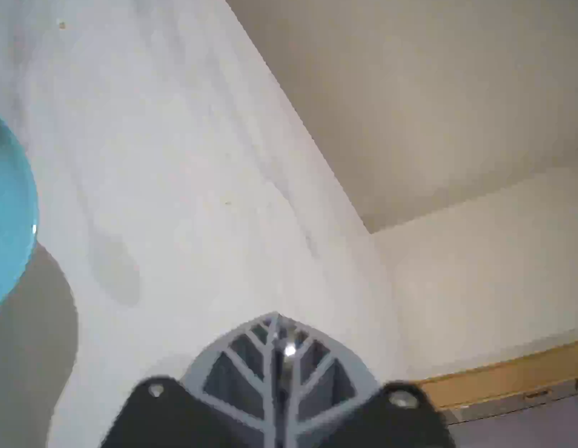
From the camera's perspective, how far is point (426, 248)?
1250mm

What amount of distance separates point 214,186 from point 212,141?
2.54 inches

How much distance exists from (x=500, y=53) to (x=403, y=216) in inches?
25.93

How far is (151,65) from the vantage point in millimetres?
351

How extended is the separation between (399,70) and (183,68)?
0.70 meters

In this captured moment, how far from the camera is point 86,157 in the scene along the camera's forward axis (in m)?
0.24

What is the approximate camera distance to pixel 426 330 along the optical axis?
1.08 meters

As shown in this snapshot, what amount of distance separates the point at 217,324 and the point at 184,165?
161mm

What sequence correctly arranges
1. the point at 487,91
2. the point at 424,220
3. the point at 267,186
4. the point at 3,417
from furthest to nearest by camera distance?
the point at 424,220, the point at 487,91, the point at 267,186, the point at 3,417

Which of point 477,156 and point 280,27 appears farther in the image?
point 477,156

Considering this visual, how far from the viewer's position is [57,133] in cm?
22.0

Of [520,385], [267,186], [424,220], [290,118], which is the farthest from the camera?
[424,220]

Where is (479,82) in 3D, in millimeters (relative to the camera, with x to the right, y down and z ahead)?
(536, -397, 923)

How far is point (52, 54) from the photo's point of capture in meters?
0.23

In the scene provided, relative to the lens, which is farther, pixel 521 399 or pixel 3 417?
pixel 521 399

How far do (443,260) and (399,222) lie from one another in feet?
0.80

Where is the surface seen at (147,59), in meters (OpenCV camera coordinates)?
(-0.148, -0.173, 0.346)

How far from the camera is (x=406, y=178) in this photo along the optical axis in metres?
1.20

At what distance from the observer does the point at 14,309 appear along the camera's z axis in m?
0.16

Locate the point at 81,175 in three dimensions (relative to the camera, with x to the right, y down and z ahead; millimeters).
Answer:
(-144, -34, 228)

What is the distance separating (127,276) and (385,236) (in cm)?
124.9

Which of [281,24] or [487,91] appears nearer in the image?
[281,24]

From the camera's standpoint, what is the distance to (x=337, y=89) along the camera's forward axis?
0.96m
